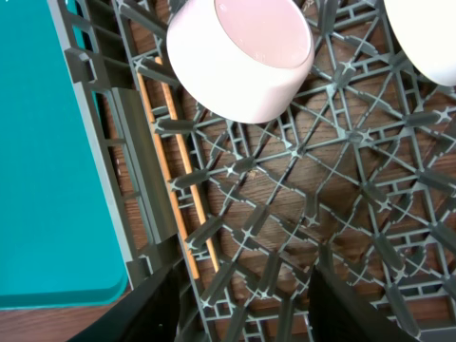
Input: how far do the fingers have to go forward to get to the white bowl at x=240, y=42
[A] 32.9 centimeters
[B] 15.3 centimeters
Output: B
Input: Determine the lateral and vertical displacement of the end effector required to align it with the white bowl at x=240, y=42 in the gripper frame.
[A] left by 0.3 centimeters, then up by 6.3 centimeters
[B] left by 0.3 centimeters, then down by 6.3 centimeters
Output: A
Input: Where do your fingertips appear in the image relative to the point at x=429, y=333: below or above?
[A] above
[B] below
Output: A
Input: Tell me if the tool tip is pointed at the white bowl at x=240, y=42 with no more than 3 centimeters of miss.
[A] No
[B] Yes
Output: A
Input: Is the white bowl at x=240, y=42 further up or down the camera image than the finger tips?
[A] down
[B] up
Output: B
